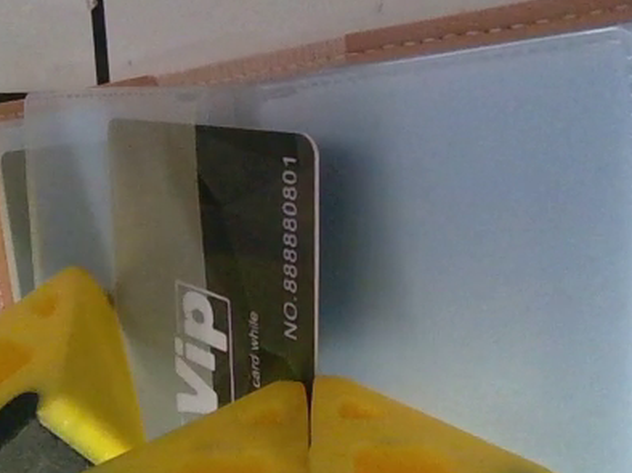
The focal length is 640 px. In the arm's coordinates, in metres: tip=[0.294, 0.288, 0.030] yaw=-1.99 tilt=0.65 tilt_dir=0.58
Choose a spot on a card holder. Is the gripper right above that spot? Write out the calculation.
Card holder: pixel (502, 226)
Where the gripper would land: (348, 383)
Error right in the picture: about 0.025 m
Error up in the picture: about 0.028 m
Picture right, in the arm's axes = (cos(yaw), sin(yaw)) = (cos(-1.99), sin(-1.99)) = (-0.407, -0.913)
Picture up, in the arm's axes = (-sin(yaw), cos(yaw)) = (0.913, -0.407)
Move = error right * picture right + error up * picture up = 0.025 * (-0.407, -0.913) + 0.028 * (0.913, -0.407) = (0.015, -0.034) m
Goal = tip + move = (0.294, 0.288) + (0.015, -0.034) = (0.309, 0.254) m
Length of the move = sqrt(0.015^2 + (-0.034)^2) = 0.037 m
Lined up (within 0.02 m)? 0.037 >= 0.02, so no
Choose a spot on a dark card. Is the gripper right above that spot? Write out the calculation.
Dark card: pixel (238, 257)
Where the gripper would land: (348, 383)
Error right in the picture: about -0.012 m
Error up in the picture: about 0.023 m
Picture right, in the arm's axes = (cos(yaw), sin(yaw)) = (cos(-1.99), sin(-1.99)) = (-0.407, -0.913)
Picture up, in the arm's axes = (-sin(yaw), cos(yaw)) = (0.913, -0.407)
Move = error right * picture right + error up * picture up = -0.012 * (-0.407, -0.913) + 0.023 * (0.913, -0.407) = (0.026, 0.002) m
Goal = tip + move = (0.294, 0.288) + (0.026, 0.002) = (0.320, 0.290) m
Length of the move = sqrt(0.026^2 + 0.002^2) = 0.026 m
Lined up (within 0.02 m)? 0.026 >= 0.02, so no
